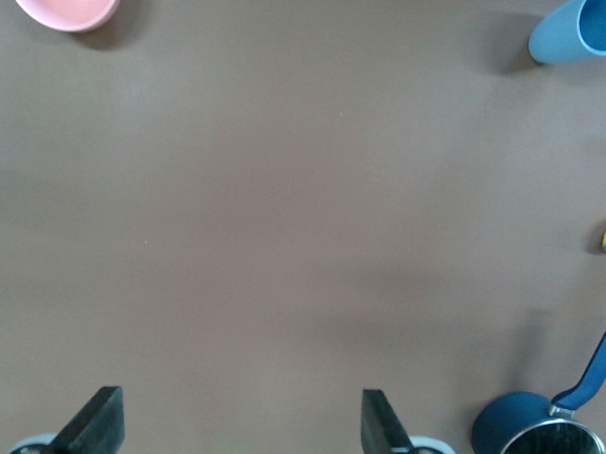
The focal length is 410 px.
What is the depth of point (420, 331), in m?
0.653
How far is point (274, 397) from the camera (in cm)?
67.4
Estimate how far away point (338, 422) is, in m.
0.689
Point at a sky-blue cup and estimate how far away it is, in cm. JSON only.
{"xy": [569, 35], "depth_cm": 47.9}
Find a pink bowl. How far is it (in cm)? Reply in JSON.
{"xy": [64, 14], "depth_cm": 50.7}
